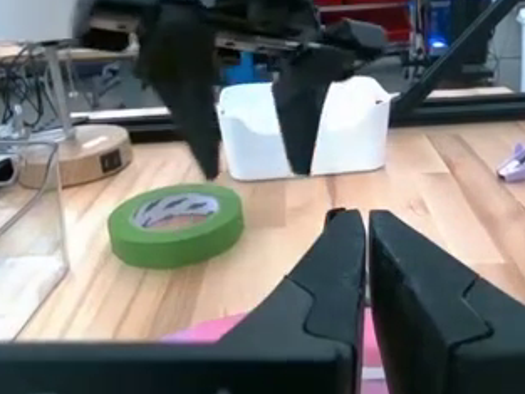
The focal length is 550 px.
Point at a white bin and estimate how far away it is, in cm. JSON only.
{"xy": [353, 131], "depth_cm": 60.3}
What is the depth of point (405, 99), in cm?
76.2
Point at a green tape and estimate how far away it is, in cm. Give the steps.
Location: (158, 248)
Opposite edges: (111, 238), (242, 214)
Size in the image = sqrt((242 - 111)^2 + (238 - 214)^2) = 133 px
Real size ≈ 11.2 cm
Distance from the camera = focal length * real size / size in the image = 550 * 11.2 / 133 = 46.3 cm
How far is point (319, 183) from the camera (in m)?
0.602
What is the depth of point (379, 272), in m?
0.092
